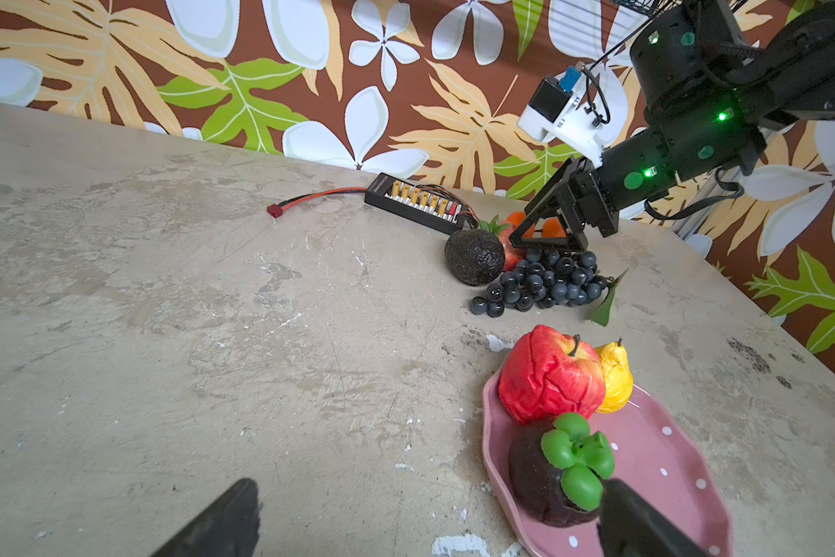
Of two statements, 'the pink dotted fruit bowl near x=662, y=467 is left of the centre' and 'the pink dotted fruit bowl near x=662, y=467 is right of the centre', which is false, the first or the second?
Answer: The first
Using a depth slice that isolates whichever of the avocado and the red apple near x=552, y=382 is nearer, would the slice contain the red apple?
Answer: Yes
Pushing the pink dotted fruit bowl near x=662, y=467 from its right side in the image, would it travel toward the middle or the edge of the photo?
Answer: The middle
